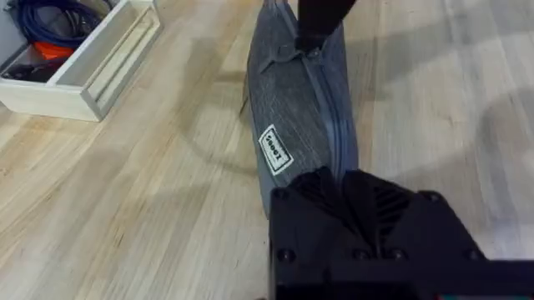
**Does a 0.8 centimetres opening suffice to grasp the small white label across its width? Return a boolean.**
false

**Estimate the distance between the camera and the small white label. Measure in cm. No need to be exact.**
23 centimetres

